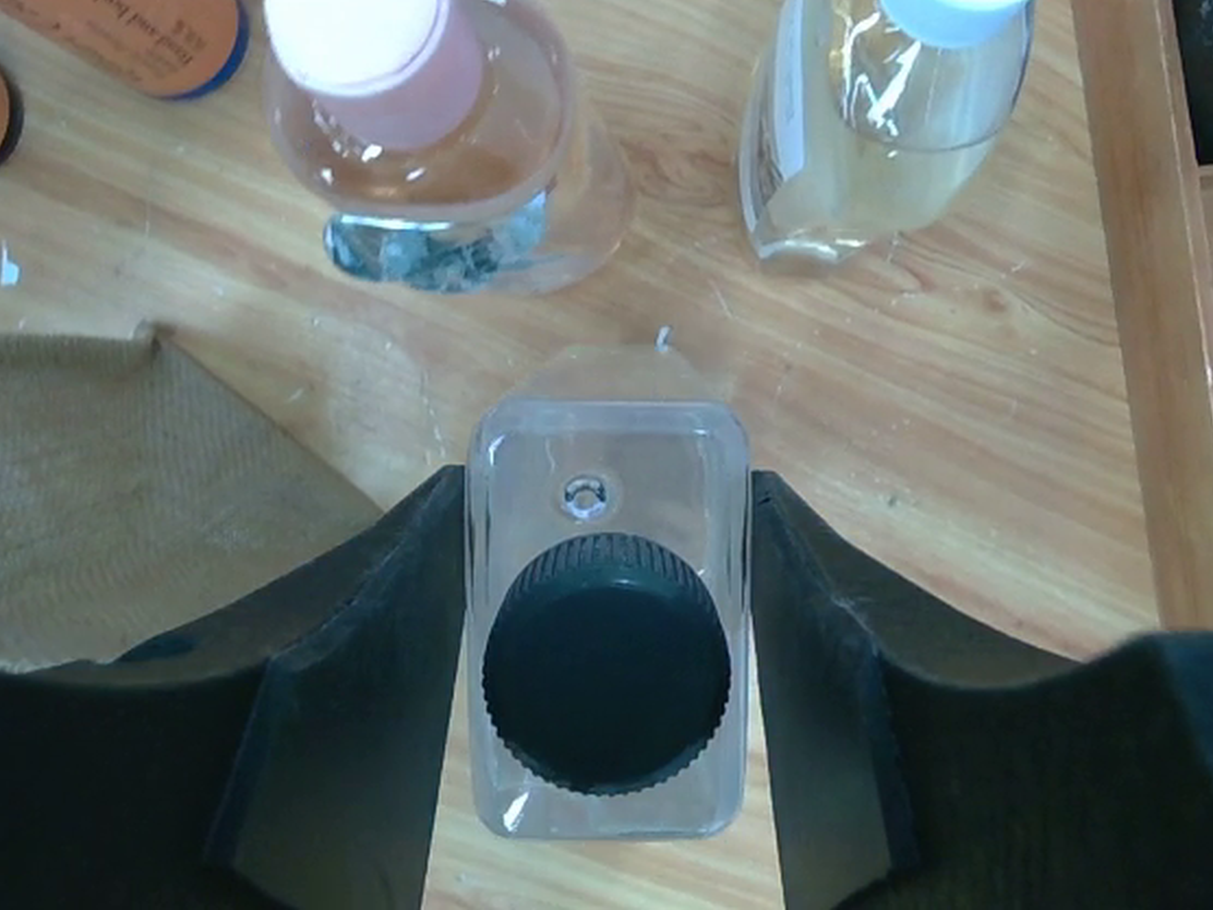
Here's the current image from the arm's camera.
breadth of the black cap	3.3 centimeters.
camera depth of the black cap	11.4 centimeters.
